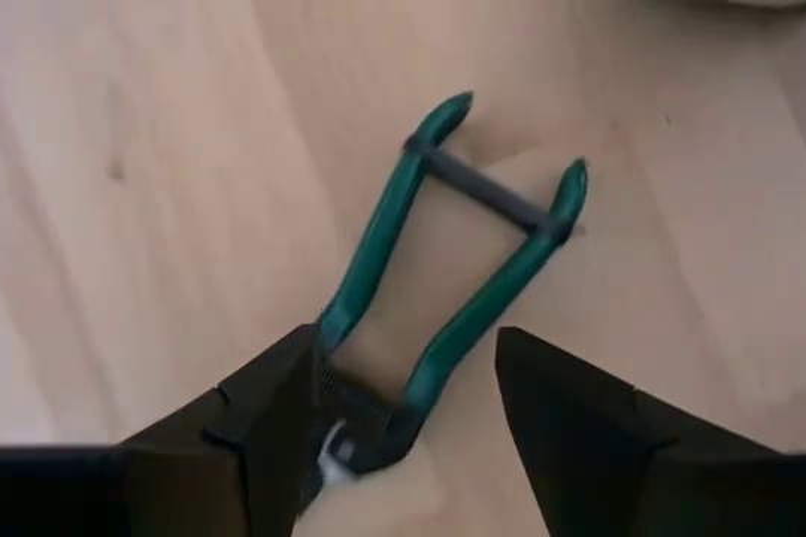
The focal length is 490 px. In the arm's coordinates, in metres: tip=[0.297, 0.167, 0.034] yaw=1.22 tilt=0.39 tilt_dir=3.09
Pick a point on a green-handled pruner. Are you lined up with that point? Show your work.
Green-handled pruner: pixel (487, 305)
Where the gripper would land: (419, 328)
Offset right in the image ~ 0.021 m
Offset up in the image ~ 0.008 m
Image right, in the arm's axes = (cos(yaw), sin(yaw)) = (cos(1.22), sin(1.22)) = (0.344, 0.939)
Image up, in the arm's axes = (-sin(yaw), cos(yaw)) = (-0.939, 0.344)
Move = offset right * image right + offset up * image up = 0.021 * (0.344, 0.939) + 0.008 * (-0.939, 0.344) = (0.000, 0.022) m
Goal = tip + move = (0.297, 0.167) + (0.000, 0.022) = (0.297, 0.189) m
Distance to move = sqrt(0.000**2 + 0.022**2) = 0.022 m
Lined up (within 0.02 m)? 0.022 >= 0.02, so no
